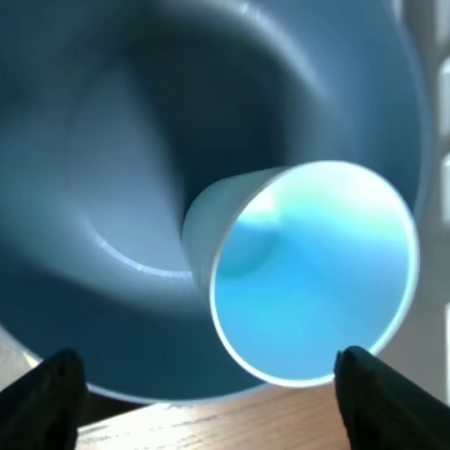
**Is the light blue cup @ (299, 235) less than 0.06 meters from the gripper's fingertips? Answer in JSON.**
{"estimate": false}

